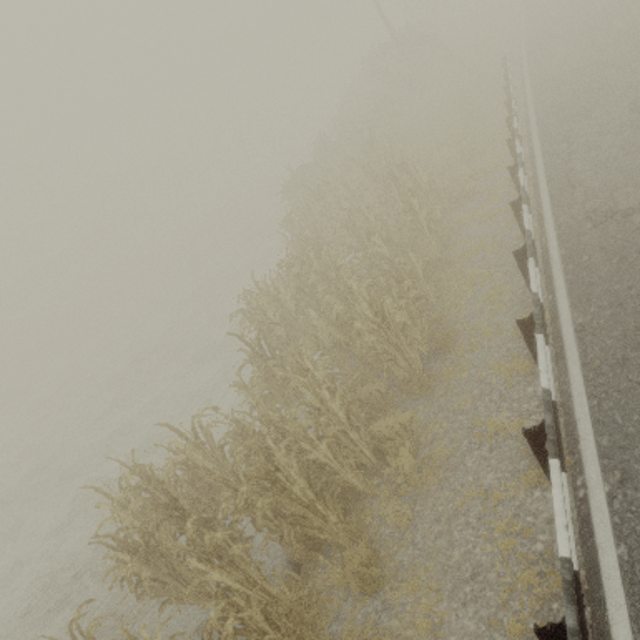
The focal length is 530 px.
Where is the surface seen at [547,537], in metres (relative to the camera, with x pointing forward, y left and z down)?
(5.19, -2.38, 2.27)

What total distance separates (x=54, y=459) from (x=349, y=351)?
11224mm

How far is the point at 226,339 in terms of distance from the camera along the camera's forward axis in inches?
663

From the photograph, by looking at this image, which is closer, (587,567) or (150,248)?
(587,567)

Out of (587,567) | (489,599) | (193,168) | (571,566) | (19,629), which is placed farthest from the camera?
(193,168)

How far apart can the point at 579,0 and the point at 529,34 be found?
3054 mm

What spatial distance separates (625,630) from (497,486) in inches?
87.3

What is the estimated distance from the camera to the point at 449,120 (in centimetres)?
2064

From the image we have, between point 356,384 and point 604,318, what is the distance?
13.3 feet

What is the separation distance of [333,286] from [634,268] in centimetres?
552

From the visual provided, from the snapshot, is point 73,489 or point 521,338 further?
point 73,489

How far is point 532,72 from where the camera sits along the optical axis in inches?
814

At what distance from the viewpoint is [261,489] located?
621 cm

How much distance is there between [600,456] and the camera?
5400 millimetres

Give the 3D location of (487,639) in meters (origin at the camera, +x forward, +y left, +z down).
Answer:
(4.80, -1.61, 3.05)

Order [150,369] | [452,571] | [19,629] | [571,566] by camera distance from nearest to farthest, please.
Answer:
[571,566] < [452,571] < [19,629] < [150,369]

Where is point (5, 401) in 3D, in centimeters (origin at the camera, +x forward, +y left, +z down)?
(2783, 1480, 398)

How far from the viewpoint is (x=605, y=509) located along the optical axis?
491cm

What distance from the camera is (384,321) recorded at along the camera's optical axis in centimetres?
808

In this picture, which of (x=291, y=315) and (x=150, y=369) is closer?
(x=291, y=315)

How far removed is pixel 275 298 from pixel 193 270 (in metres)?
16.7

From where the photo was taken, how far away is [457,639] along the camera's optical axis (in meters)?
4.97
